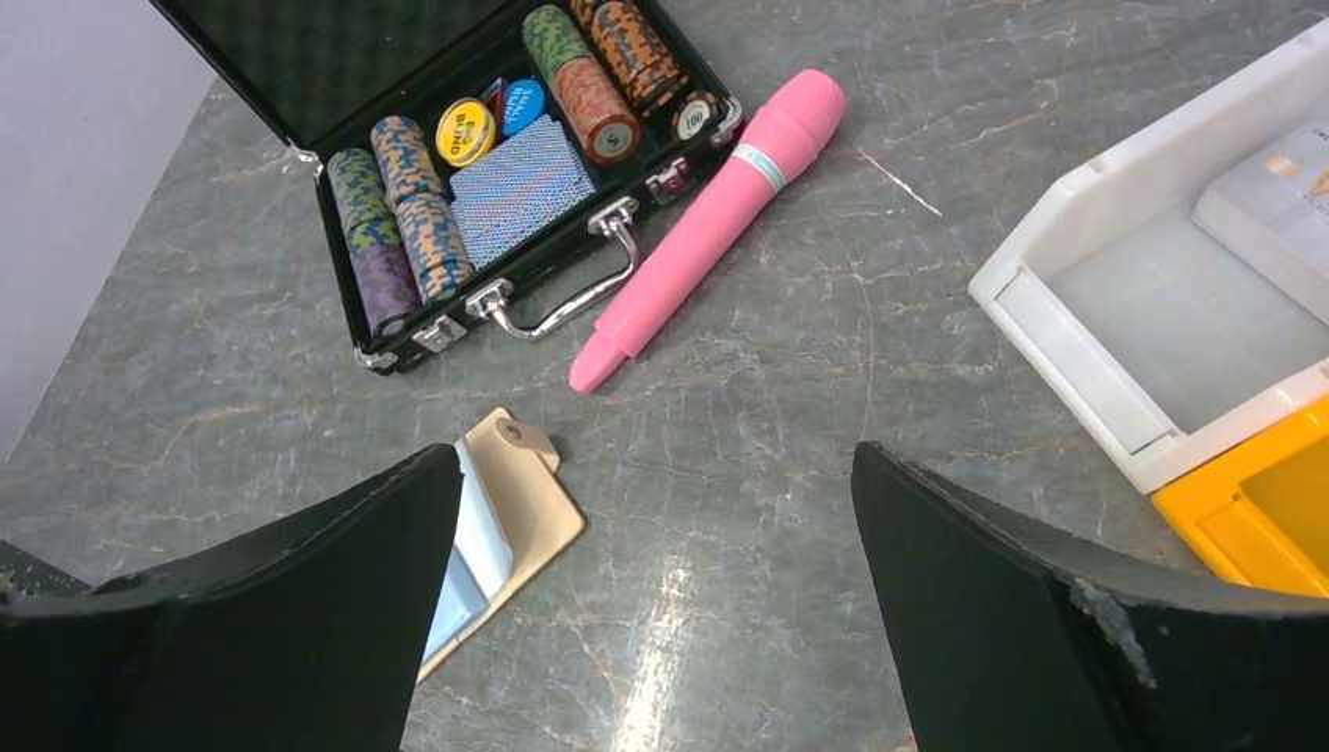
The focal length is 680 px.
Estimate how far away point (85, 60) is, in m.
0.67
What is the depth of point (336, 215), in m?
0.52
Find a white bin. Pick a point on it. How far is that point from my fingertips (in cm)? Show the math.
Where the fingertips would meet: at (655, 456), depth ≈ 14.9 cm
White bin: at (1179, 353), depth ≈ 31.2 cm
Ahead = object depth − fingertip depth = 31.2 − 14.9 = 16.3 cm
Right of the fingertips ≈ 24.2 cm
Down from the fingertips ≈ -2.9 cm
Straight-line distance = √(ahead² + right² + down²) = √(16.3² + 24.2² + (-2.9)²) = 29.3 cm
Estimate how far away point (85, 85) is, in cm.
67.6
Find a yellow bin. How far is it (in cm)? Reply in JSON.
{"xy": [1243, 508], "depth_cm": 24.8}
